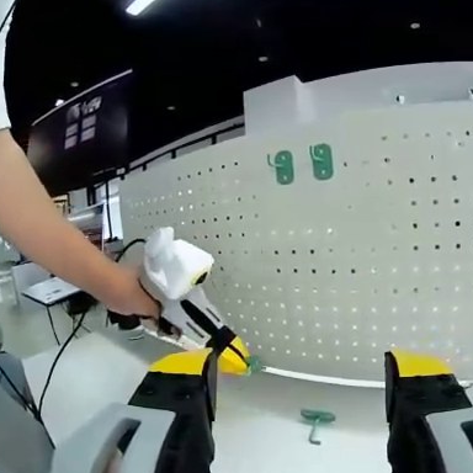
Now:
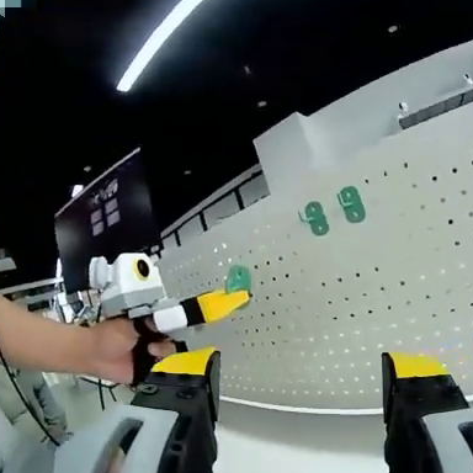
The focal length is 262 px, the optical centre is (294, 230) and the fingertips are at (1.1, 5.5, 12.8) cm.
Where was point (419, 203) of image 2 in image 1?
[387, 178]
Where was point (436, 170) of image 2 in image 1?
[412, 151]
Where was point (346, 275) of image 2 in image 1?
[300, 229]
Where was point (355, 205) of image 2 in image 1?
[325, 162]
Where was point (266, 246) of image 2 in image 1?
[228, 184]
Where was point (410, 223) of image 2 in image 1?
[374, 194]
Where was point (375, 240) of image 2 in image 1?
[336, 202]
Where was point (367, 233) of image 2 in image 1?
[331, 193]
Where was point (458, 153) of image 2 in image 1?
[438, 142]
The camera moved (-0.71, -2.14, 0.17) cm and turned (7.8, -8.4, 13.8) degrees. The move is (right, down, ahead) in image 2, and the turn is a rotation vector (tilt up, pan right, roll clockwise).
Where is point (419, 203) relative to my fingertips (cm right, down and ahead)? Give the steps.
Match in image 1: (387, 178)
Lens distortion: too large to triangulate
Depth ≈ 27.0 cm
Right of the camera ≈ 14.0 cm
Down from the camera ≈ -3.0 cm
From the fingertips = (right, down, depth) - fingertips = (14.0, -3.0, 27.0) - (1.1, 5.5, 12.8) = (12.9, -8.5, 14.2) cm
Between the fingers? no
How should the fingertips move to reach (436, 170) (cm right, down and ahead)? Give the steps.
Match in image 1: (412, 151)
Lens distortion: too large to triangulate
Depth ≈ 25.5 cm
Right of the camera ≈ 15.8 cm
Down from the camera ≈ -6.7 cm
From the fingertips = (right, down, depth) - fingertips = (15.8, -6.7, 25.5) - (1.1, 5.5, 12.8) = (14.7, -12.2, 12.7) cm
Between the fingers? no
